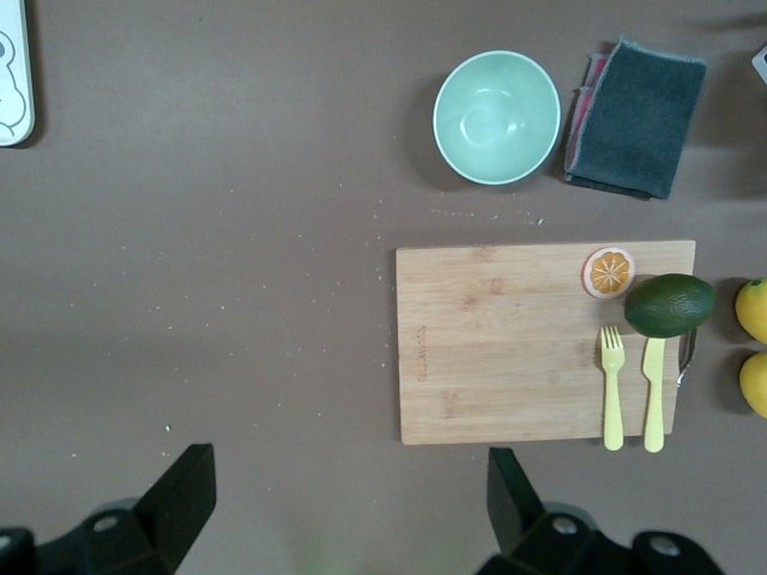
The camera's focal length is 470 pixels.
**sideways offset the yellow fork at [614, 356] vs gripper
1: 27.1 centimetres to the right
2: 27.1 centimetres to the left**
1: 27.1 centimetres to the right

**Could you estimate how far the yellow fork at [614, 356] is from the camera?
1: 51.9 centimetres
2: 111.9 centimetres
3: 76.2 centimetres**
1: 51.9 centimetres

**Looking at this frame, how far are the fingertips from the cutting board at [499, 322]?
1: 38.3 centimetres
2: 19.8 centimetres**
1: 38.3 centimetres

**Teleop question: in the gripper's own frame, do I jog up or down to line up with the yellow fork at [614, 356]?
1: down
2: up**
1: down

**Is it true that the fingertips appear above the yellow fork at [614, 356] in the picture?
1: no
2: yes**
1: no

